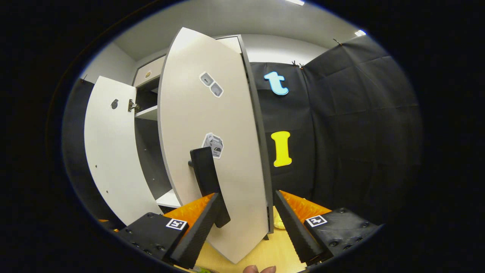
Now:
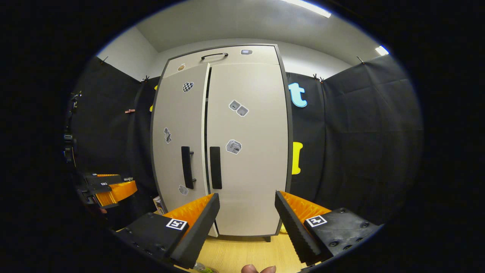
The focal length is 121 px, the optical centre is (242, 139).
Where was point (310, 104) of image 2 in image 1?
[292, 91]
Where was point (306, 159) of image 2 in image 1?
[296, 148]
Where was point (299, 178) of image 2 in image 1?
[293, 169]
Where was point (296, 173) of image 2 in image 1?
[287, 164]
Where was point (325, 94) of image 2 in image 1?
[306, 79]
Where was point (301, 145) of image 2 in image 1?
[287, 133]
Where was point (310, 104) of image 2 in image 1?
[291, 91]
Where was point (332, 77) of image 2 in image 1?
[311, 62]
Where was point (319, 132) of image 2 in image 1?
[306, 118]
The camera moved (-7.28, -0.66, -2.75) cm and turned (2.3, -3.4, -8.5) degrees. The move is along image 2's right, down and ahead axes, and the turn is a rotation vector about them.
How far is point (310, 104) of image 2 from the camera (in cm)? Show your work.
Match in image 1: (291, 91)
Lens distortion: too large to triangulate
Estimated depth ≈ 106.0 cm
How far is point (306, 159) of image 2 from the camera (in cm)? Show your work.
Match in image 1: (296, 148)
Lens distortion: too large to triangulate
Estimated depth ≈ 103.4 cm
